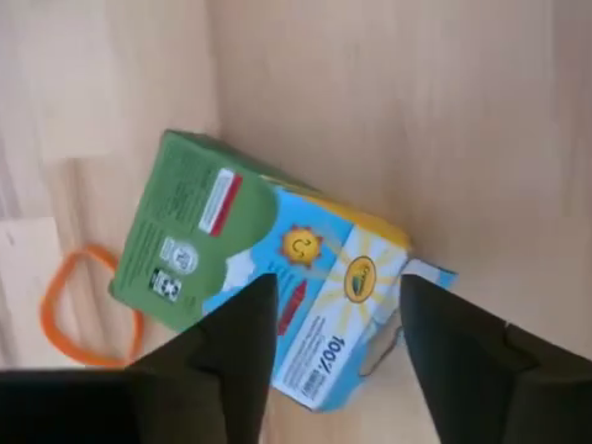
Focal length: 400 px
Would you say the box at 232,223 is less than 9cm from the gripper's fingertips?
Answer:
Yes
